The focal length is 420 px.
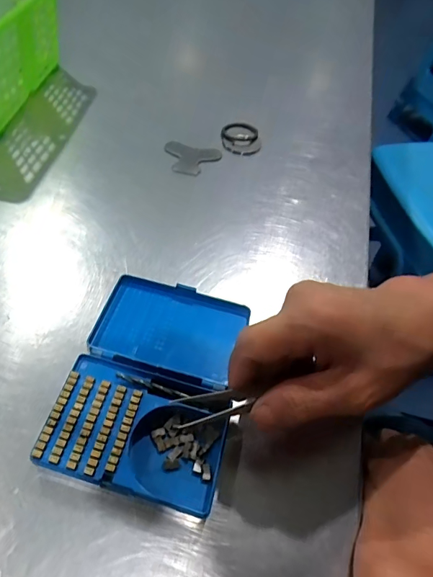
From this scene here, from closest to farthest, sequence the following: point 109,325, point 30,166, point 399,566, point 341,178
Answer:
point 399,566
point 109,325
point 30,166
point 341,178

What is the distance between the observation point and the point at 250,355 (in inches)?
8.86

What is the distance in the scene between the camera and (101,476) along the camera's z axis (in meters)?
0.231

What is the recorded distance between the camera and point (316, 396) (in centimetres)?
21.9

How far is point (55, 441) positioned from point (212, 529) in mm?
101

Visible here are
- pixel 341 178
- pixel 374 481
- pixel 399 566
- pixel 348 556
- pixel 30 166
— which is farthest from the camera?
pixel 341 178

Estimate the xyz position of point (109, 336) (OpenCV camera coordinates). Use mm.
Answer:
(-77, 34, 299)

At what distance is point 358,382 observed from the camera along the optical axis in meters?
0.217

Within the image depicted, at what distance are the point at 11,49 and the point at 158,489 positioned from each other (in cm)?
44.0

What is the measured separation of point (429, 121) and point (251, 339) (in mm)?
2030

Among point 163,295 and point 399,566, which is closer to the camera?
point 399,566

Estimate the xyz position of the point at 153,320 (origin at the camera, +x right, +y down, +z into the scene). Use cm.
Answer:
(-4.8, 2.3, 31.3)

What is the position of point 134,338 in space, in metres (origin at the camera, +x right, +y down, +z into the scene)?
(-0.059, 0.036, 0.301)

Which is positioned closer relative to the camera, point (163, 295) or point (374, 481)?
point (374, 481)

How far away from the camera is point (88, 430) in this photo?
0.798 feet

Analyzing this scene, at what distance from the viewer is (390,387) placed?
0.220 meters

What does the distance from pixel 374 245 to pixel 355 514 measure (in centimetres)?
116.7

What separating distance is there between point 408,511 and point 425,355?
0.093 meters

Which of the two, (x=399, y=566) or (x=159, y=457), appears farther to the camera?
(x=159, y=457)

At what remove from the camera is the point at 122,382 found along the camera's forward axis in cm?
26.5

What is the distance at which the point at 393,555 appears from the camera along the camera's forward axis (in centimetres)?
22.8

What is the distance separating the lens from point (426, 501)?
255 millimetres

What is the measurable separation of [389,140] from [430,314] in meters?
2.000
